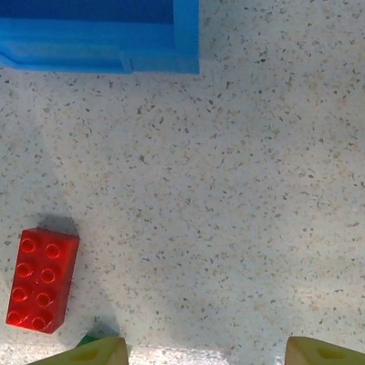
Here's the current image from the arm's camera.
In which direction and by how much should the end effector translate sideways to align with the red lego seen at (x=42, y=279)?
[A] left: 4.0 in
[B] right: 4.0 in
A
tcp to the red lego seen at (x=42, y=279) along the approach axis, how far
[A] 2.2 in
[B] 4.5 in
B
